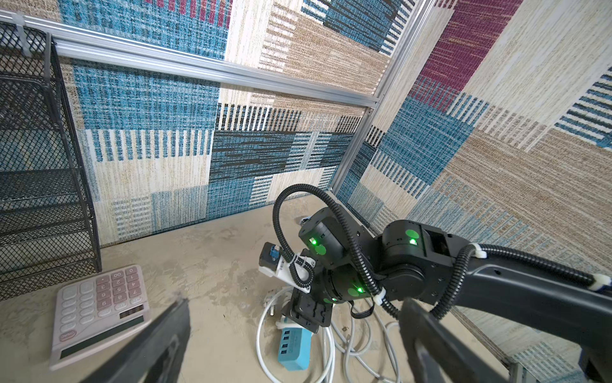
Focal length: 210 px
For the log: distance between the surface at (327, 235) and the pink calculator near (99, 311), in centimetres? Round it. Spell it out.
Forty centimetres
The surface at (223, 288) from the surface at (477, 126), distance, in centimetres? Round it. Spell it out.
Seventy-five centimetres
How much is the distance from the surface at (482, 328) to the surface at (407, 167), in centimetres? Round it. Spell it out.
Fifty centimetres
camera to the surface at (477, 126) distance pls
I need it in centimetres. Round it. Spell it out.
Fifty-eight centimetres
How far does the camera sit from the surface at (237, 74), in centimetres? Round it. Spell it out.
Forty centimetres
